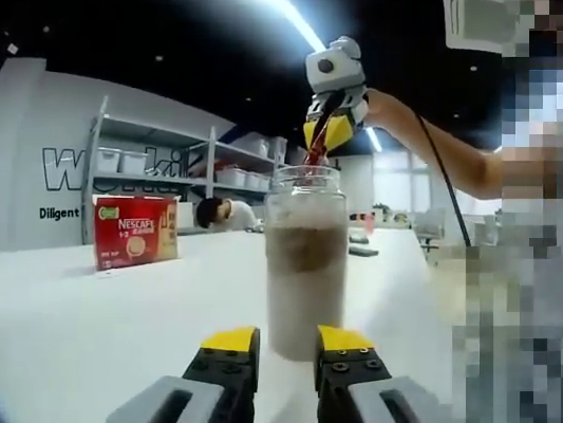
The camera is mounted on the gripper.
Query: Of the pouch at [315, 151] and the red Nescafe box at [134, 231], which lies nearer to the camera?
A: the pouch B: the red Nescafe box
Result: A
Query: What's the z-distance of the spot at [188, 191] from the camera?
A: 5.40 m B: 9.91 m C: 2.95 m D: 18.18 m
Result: C
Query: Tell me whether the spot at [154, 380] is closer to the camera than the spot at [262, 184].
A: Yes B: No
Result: A
